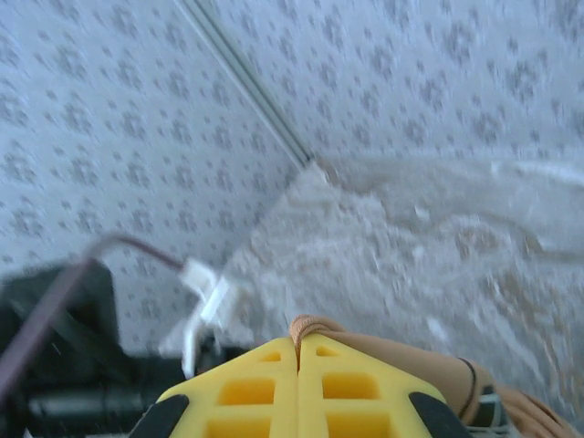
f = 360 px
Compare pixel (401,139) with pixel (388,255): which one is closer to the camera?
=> Pixel (388,255).
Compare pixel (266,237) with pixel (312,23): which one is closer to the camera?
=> Pixel (312,23).
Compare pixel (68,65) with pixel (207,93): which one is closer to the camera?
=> Pixel (68,65).
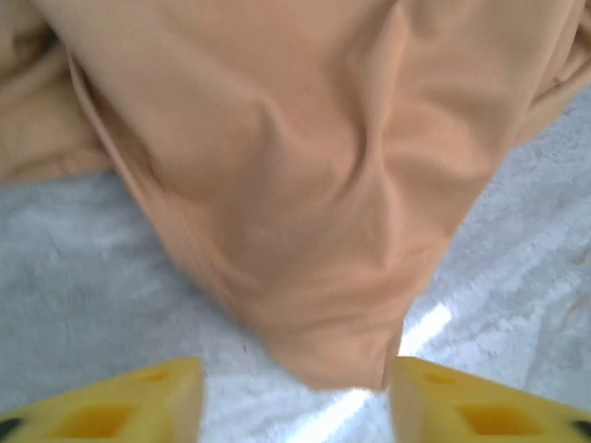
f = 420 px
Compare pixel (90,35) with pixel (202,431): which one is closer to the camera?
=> Pixel (90,35).
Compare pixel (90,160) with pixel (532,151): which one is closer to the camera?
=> Pixel (90,160).
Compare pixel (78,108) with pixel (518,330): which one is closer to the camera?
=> Pixel (78,108).
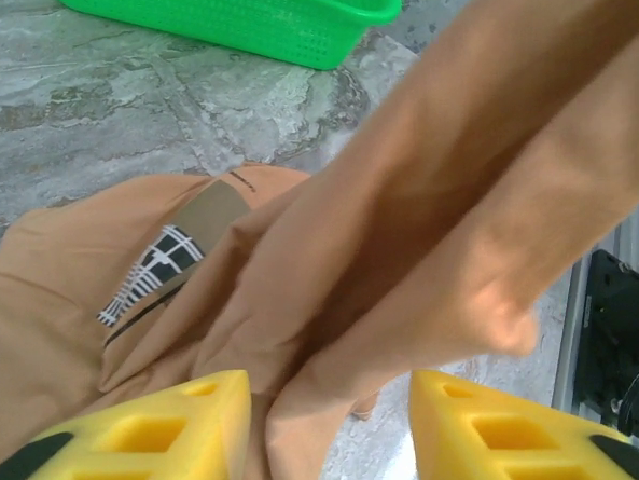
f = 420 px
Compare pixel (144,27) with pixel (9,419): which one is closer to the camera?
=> Pixel (9,419).
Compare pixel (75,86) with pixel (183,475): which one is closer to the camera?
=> Pixel (183,475).
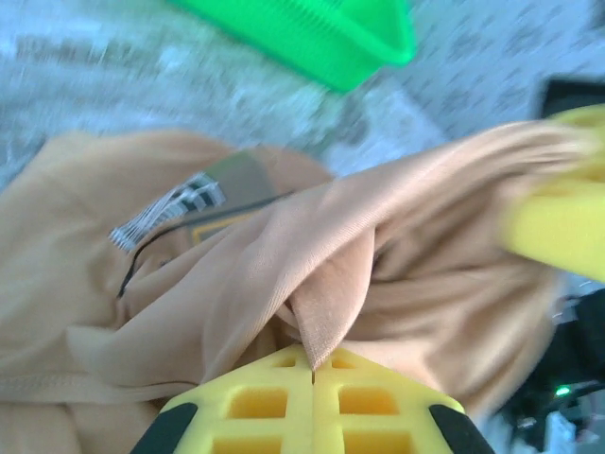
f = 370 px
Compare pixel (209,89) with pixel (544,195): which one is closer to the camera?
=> Pixel (544,195).
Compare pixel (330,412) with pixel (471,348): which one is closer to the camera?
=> Pixel (330,412).
